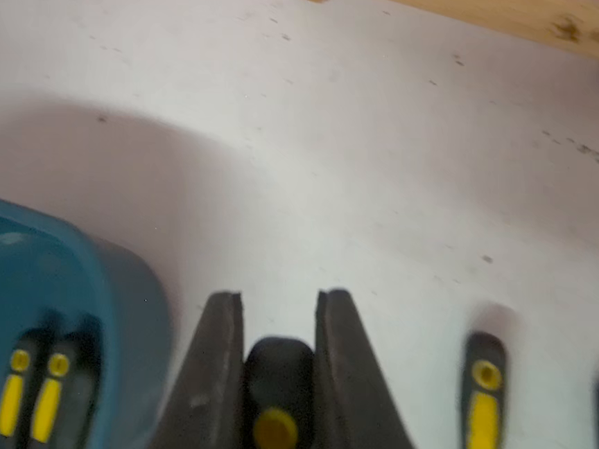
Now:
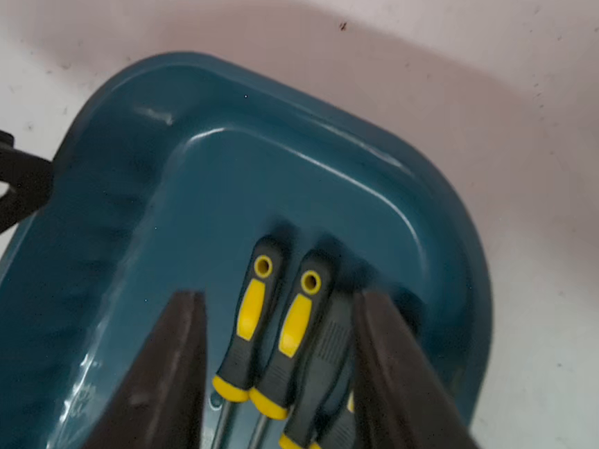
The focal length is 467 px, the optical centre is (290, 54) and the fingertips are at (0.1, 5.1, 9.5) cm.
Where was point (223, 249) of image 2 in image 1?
out of view
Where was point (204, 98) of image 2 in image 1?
out of view
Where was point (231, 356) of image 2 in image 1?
out of view
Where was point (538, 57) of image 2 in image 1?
[248, 114]
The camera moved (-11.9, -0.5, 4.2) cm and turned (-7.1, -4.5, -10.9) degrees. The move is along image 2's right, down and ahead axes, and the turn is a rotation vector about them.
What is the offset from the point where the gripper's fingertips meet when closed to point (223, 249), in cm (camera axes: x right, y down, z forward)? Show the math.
Same point in image 1: out of view, so can't triangulate
Estimated depth ≈ 22.4 cm
Right of the camera ≈ -3.2 cm
Down from the camera ≈ 8.8 cm
Offset = (right, down, depth) − fingertips = (-3.2, 8.8, 22.4) − (0.1, 5.1, 9.5) = (-3.3, 3.7, 12.9) cm
Between the fingers? no
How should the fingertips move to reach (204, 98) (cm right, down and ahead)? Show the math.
Same point in image 1: out of view, so can't triangulate
Estimated depth ≈ 22.0 cm
Right of the camera ≈ -4.0 cm
Down from the camera ≈ 1.9 cm
Offset = (right, down, depth) − fingertips = (-4.0, 1.9, 22.0) − (0.1, 5.1, 9.5) = (-4.1, -3.2, 12.5) cm
Between the fingers? no
